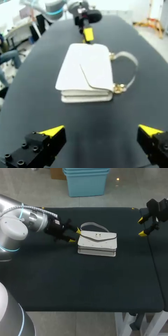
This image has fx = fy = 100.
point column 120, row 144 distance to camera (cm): 17.7
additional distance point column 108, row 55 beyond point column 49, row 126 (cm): 6.9
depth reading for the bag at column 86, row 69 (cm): 25.2
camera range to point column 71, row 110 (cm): 25.2
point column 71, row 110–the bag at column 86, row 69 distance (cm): 11.0
